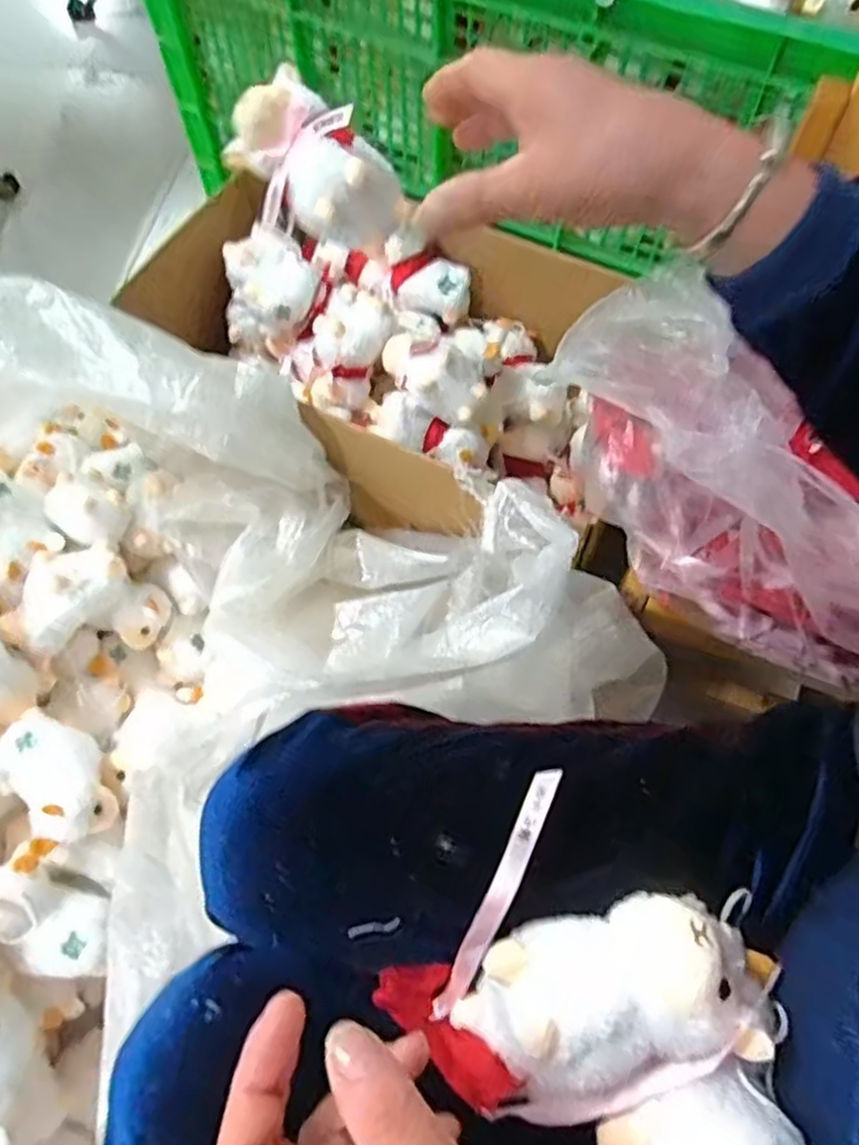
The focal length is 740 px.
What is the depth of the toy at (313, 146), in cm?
51.0
